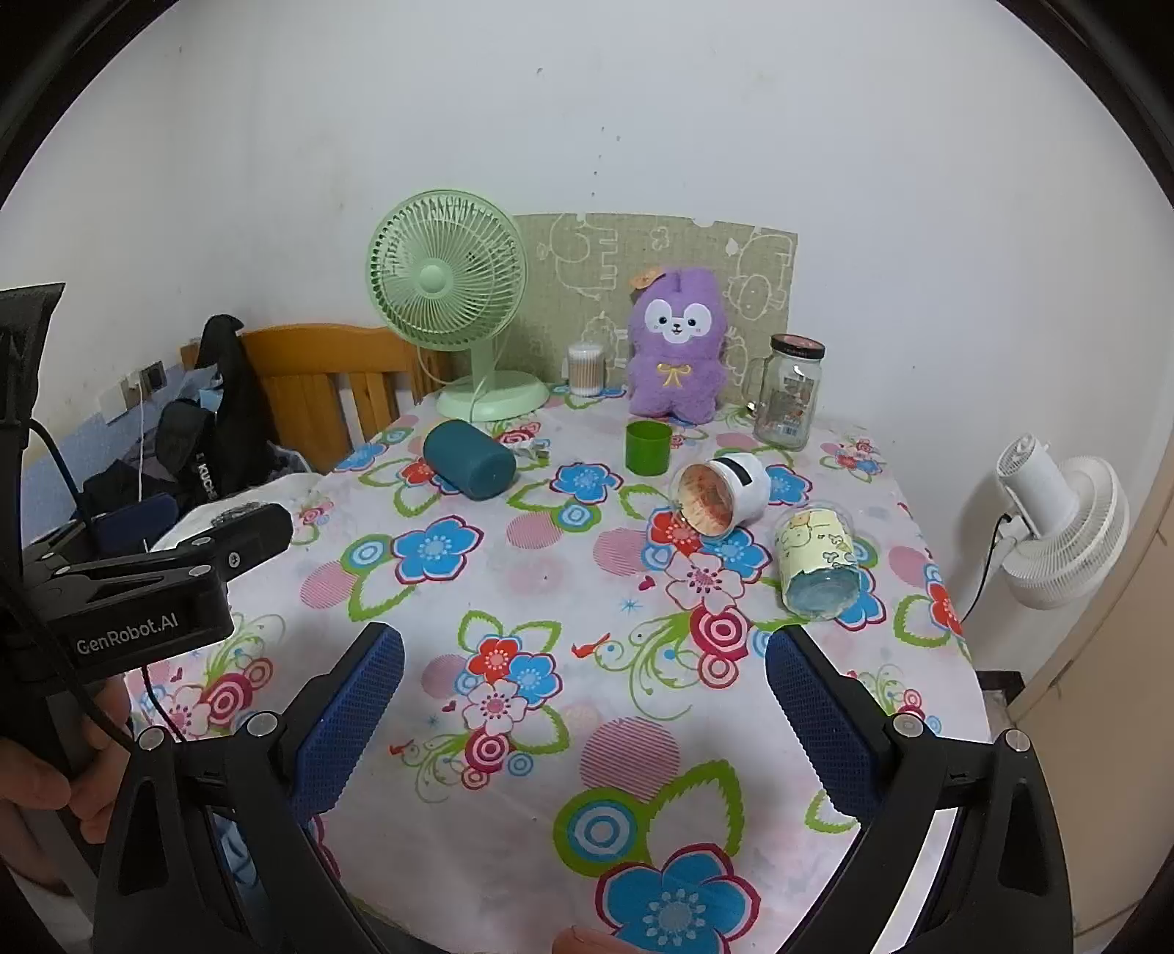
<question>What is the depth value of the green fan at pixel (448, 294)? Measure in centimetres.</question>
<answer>49.0 centimetres</answer>
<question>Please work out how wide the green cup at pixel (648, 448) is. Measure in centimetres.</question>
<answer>5.0 centimetres</answer>
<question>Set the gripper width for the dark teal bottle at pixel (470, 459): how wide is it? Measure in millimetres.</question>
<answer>67 millimetres</answer>
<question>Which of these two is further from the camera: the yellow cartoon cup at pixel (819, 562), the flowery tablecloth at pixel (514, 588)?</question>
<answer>the flowery tablecloth</answer>
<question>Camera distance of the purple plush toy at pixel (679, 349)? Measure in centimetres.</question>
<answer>57.1 centimetres</answer>
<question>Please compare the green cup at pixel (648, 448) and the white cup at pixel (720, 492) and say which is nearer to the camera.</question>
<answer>the white cup</answer>
